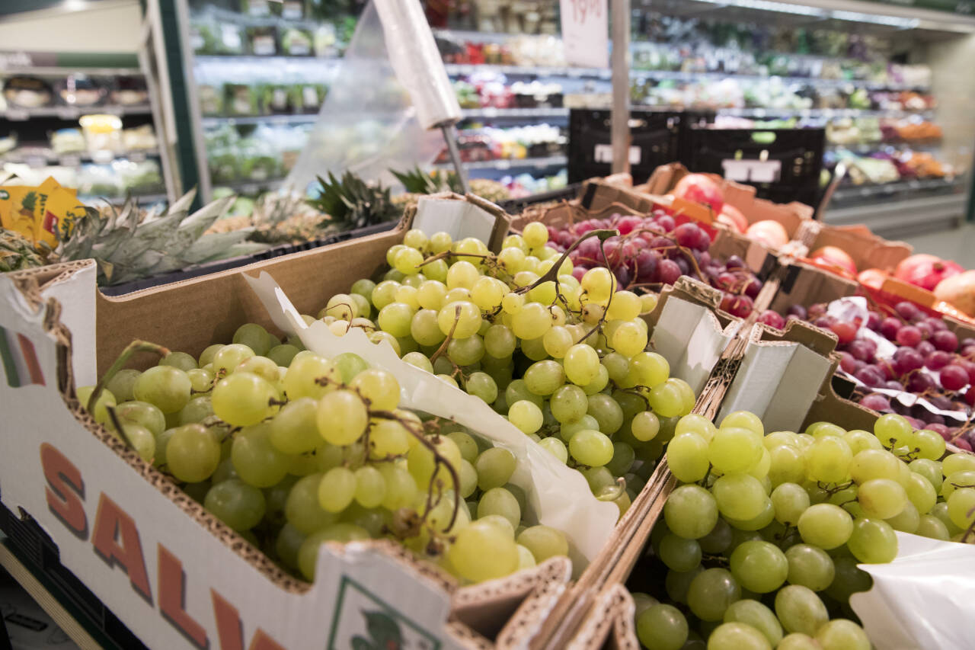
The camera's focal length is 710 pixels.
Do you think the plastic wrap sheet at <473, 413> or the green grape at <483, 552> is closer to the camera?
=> The green grape.
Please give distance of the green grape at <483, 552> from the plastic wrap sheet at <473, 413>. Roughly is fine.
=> Around 82 millimeters.
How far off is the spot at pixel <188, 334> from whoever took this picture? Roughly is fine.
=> Around 420 millimeters.
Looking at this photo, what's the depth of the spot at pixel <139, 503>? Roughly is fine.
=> Around 286 millimeters.
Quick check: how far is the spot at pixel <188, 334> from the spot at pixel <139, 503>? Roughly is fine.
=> Around 154 millimeters.
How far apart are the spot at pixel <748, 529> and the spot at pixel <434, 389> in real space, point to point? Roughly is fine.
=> Around 168 millimeters.
